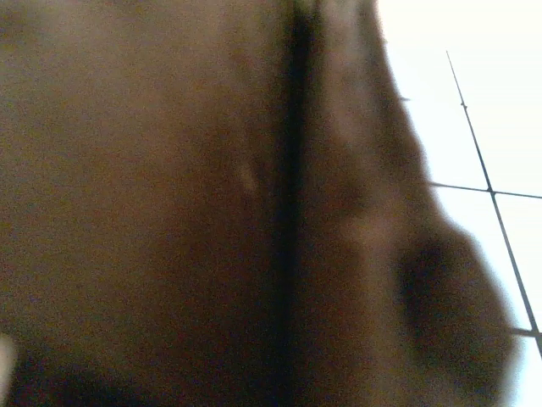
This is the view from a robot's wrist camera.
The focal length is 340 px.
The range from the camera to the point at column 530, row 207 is 0.228 meters.
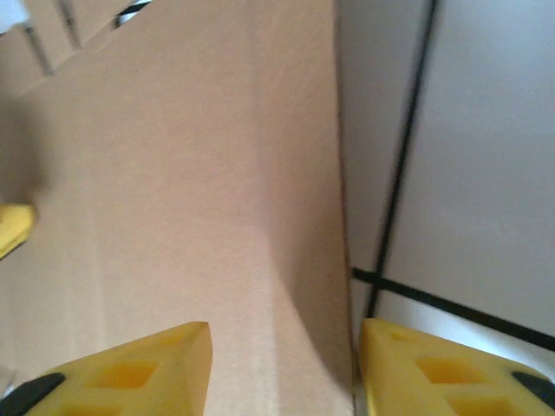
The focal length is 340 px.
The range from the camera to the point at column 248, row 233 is 0.147 meters.
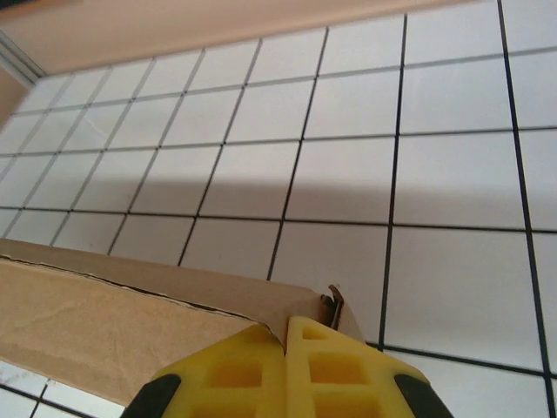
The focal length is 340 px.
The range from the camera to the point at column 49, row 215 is 0.456 meters.
